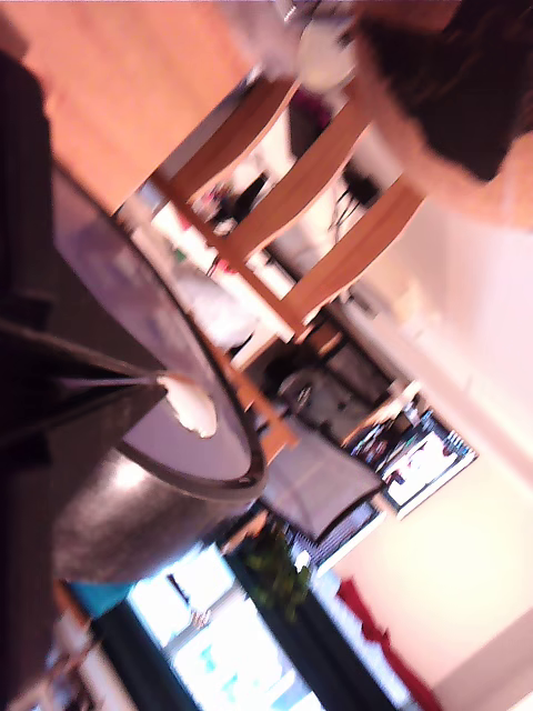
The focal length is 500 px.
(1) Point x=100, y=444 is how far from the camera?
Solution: about 3.7 in
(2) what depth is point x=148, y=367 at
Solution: about 4.6 in
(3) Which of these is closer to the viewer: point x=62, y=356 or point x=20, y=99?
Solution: point x=20, y=99
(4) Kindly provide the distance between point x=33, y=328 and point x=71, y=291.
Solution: about 0.6 in
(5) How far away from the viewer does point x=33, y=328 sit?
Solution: about 2.8 in
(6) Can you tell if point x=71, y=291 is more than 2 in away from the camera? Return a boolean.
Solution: true
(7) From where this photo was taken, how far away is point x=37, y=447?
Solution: about 2.6 in
